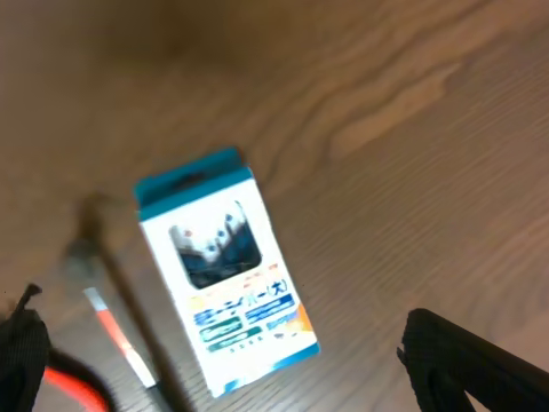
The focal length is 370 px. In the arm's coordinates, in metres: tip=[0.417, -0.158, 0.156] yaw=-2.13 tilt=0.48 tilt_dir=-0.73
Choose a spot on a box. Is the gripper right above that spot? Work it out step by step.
Box: at (223, 269)
Going straight down, the gripper lands at: (202, 268)
Error right in the picture ≈ 0.013 m
Error up in the picture ≈ 0.000 m
Picture right, in the arm's axes = (cos(yaw), sin(yaw)) = (cos(-2.13), sin(-2.13)) = (-0.531, -0.848)
Picture up, in the arm's axes = (-sin(yaw), cos(yaw)) = (0.848, -0.531)
Move = error right · picture right + error up · picture up = 0.013 · (-0.531, -0.848) + 0.000 · (0.848, -0.531) = (-0.007, -0.011) m
New position = tip + move = (0.417, -0.158) + (-0.007, -0.011) = (0.410, -0.169) m
Length of the move = √((-0.007)² + (-0.011)²) = 0.013 m
Lined up (within 0.02 m)? 0.013 < 0.02, so yes
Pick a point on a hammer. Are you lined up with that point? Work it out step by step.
Hammer: at (117, 326)
Going straight down, the gripper lands at: (202, 268)
Error right in the picture ≈ -0.058 m
Error up in the picture ≈ -0.042 m
Picture right, in the arm's axes = (cos(yaw), sin(yaw)) = (cos(-2.13), sin(-2.13)) = (-0.531, -0.848)
Picture up, in the arm's axes = (-sin(yaw), cos(yaw)) = (0.848, -0.531)
Move = error right · picture right + error up · picture up = -0.058 · (-0.531, -0.848) + (-0.042) · (0.848, -0.531) = (-0.005, 0.071) m
New position = tip + move = (0.417, -0.158) + (-0.005, 0.071) = (0.412, -0.087) m
Length of the move = √((-0.005)² + 0.071²) = 0.071 m
Lined up (within 0.02 m)? 0.071 ≥ 0.02, so no
